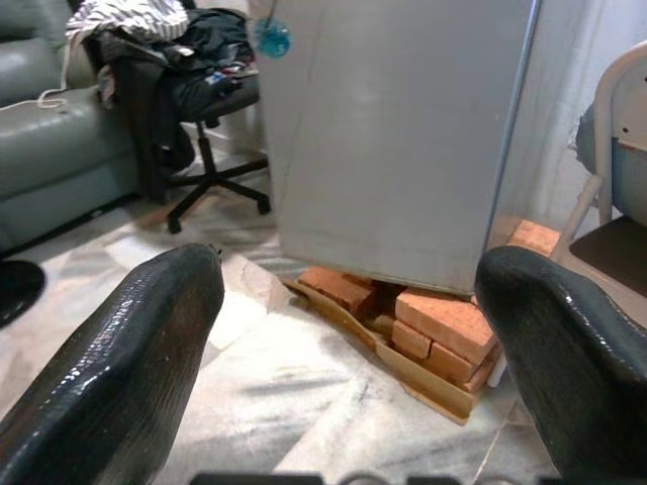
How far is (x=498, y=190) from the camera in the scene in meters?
0.727

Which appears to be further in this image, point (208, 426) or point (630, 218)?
point (208, 426)

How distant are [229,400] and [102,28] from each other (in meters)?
1.065

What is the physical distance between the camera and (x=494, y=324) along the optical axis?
94mm

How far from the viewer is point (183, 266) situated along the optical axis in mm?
81

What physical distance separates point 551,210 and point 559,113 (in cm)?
25.5

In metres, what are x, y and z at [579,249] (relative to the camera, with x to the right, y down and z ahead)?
(0.415, 0.012, 0.671)

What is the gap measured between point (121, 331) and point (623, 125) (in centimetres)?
70.5

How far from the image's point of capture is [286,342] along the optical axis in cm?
104.0

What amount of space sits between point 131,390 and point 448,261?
83.2cm

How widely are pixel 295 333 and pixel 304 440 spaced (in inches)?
10.96

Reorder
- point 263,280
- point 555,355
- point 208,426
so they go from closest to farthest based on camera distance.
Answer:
point 555,355
point 208,426
point 263,280

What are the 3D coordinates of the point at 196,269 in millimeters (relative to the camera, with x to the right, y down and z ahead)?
(-26, 6, 83)

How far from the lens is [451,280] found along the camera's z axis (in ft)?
2.825

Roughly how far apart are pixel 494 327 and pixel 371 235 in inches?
30.98

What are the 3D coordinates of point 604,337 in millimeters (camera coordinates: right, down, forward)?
(43, 15, 64)

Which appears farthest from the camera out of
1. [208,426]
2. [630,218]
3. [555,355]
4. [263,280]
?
[263,280]

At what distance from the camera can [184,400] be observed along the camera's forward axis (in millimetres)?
85

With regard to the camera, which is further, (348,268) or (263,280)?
(263,280)

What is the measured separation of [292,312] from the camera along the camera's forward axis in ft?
3.679

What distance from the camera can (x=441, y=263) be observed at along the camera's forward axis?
0.856m

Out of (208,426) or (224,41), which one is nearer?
(208,426)

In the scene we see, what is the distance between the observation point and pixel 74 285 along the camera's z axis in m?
1.295
